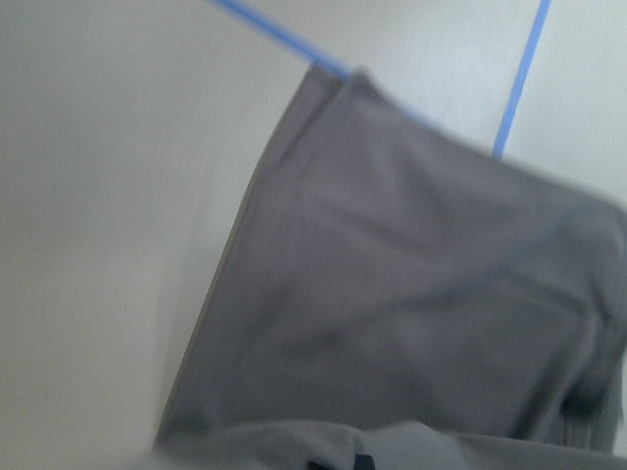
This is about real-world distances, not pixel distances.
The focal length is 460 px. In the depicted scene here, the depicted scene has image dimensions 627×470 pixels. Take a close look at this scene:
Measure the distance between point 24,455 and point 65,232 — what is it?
4.87 inches

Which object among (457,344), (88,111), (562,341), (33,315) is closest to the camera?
(33,315)

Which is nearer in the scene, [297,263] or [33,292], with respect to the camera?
[33,292]

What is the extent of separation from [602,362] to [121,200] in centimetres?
38.5

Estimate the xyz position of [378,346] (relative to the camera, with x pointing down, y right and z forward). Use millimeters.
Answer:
(74, 44, 312)

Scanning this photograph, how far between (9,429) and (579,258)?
0.419 m

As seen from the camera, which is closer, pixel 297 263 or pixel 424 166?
pixel 297 263

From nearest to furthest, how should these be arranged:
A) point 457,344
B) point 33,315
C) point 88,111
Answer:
point 33,315 → point 88,111 → point 457,344

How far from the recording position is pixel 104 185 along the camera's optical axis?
280mm

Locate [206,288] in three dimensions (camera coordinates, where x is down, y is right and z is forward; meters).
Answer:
(0.032, -0.068, 0.288)

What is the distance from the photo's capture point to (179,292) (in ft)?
0.927

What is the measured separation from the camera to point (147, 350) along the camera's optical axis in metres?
0.271

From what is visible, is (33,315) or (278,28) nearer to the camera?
(33,315)

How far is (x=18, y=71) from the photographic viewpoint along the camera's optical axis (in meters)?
0.276

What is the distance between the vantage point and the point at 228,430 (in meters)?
0.266

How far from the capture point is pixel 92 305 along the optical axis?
0.266 meters

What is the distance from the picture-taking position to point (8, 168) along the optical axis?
26.5 cm

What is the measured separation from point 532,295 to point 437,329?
92 mm

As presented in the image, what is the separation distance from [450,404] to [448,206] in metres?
0.145

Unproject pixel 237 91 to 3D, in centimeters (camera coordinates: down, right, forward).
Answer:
(-10.2, -5.3, 31.6)

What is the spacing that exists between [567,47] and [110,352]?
0.460 metres

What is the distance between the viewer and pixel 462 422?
0.321 m

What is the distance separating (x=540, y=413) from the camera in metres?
0.340
